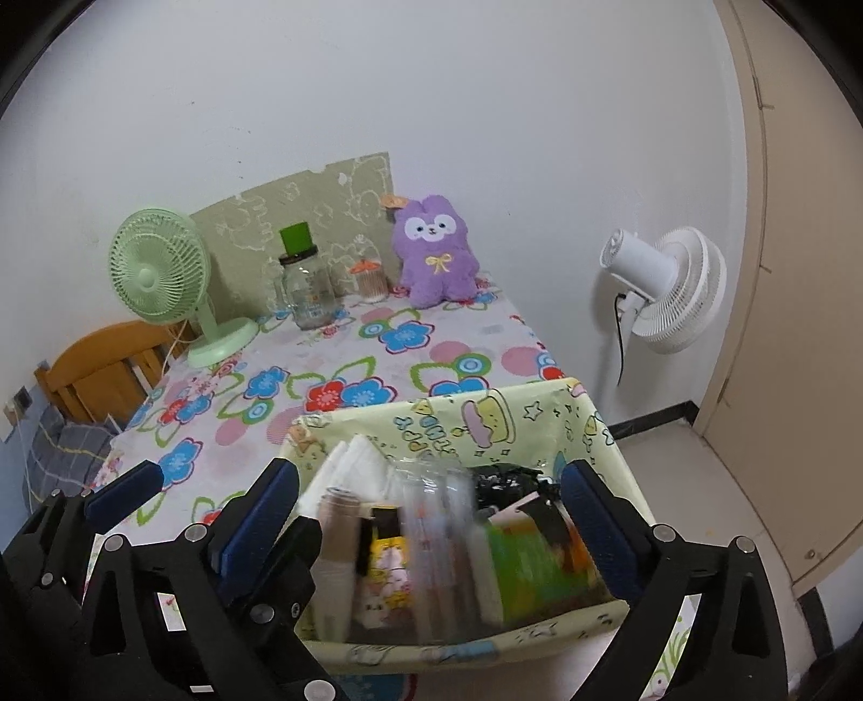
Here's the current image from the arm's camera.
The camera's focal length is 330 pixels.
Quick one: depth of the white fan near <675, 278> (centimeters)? 50.3 cm.
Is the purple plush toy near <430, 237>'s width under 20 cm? Yes.
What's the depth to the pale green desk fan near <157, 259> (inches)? 14.6 in.
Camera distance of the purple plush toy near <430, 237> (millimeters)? 535 mm.
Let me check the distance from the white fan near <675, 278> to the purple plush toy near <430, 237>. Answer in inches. 19.1 in.
